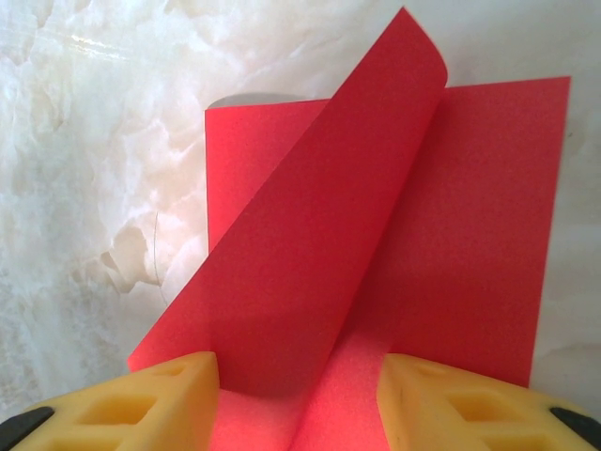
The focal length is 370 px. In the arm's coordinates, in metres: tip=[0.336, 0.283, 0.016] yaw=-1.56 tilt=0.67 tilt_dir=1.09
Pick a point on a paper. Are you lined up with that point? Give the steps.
Paper: pixel (469, 234)
Spot straight below the gripper: (303, 369)
Gap right in the picture ≈ 0.035 m
Gap up in the picture ≈ 0.037 m
Picture right, in the arm's axes = (cos(yaw), sin(yaw)) = (cos(-1.56), sin(-1.56)) = (0.011, -1.000)
Picture up, in the arm's axes = (-sin(yaw), cos(yaw)) = (1.000, 0.011)
Move = gap right * picture right + gap up * picture up = 0.035 * (0.011, -1.000) + 0.037 * (1.000, 0.011) = (0.037, -0.035) m
Target = tip + move = (0.336, 0.283) + (0.037, -0.035) = (0.373, 0.248) m
Distance to move = sqrt(0.037^2 + (-0.035)^2) = 0.051 m
Lined up (within 0.02 m)? 0.051 >= 0.02, so no
